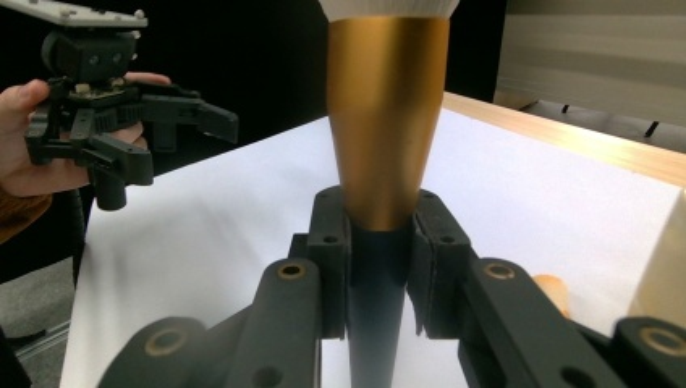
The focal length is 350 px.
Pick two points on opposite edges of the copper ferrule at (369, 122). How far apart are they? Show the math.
Actual span ≈ 2.3 cm
Edges: (330, 121), (434, 125)
Apparent span = √((434 - 330)² + (125 - 121)²) = 104 px
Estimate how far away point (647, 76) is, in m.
1.14
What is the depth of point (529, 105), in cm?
184.4
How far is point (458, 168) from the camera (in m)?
0.39
